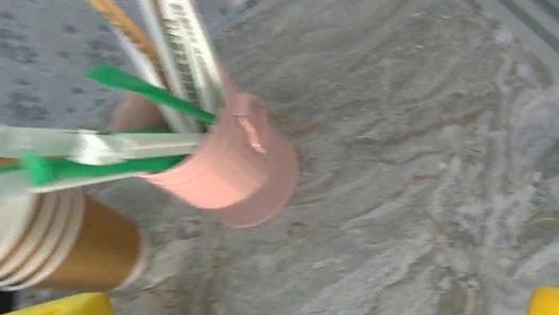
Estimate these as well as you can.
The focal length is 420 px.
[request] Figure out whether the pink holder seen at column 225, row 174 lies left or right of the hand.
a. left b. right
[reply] a
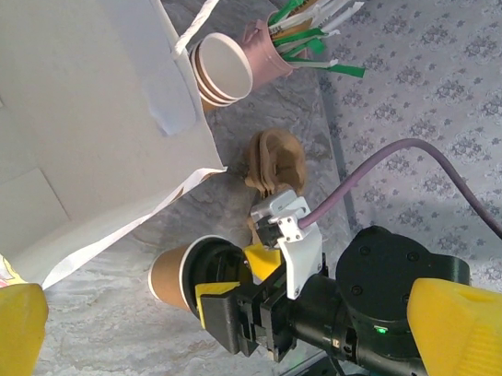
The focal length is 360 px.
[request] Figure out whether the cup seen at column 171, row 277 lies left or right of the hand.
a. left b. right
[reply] a
